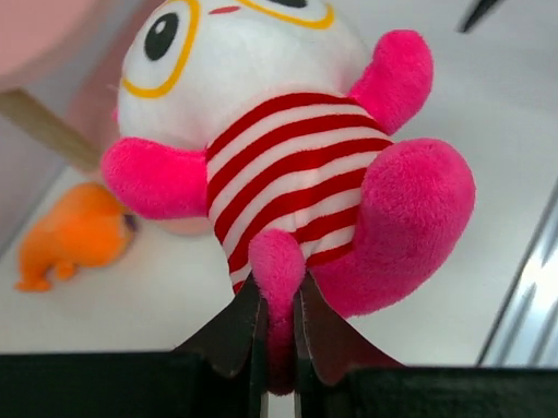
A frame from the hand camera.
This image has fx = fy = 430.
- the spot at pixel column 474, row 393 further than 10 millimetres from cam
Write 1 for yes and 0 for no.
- 1
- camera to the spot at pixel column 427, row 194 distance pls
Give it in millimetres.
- 120 millimetres, roughly.
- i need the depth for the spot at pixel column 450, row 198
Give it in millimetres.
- About 121 millimetres.
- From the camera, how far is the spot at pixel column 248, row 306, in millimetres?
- Looks like 104 millimetres.
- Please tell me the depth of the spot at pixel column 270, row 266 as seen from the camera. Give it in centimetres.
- I'd say 12.0 centimetres.
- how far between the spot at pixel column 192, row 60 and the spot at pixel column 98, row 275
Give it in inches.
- Around 22.3 inches, point to point.
